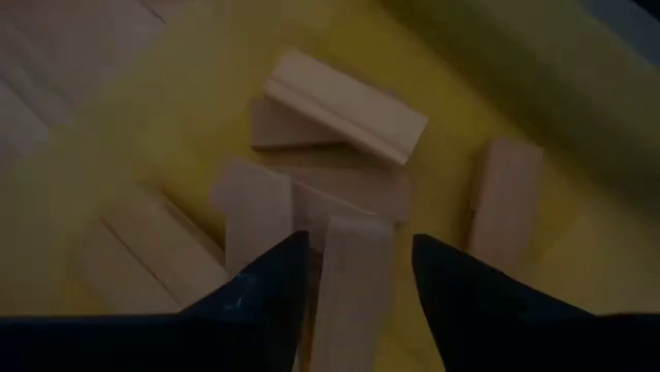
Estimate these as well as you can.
Comparing the tan wooden block at column 353, row 279 and pixel column 410, row 341, the smaller distance from the camera belongs to the tan wooden block at column 353, row 279.
Comparing pixel column 18, row 39 and pixel column 121, row 299, the smaller distance from the camera belongs to pixel column 121, row 299.
Comparing pixel column 200, row 54 and pixel column 299, row 278, the smaller distance from the camera belongs to pixel column 299, row 278.
Pixel column 155, row 179 is at a depth of 17.8 centimetres.
Relative to the camera, pixel column 4, row 115 sits at a depth of 18.5 centimetres.
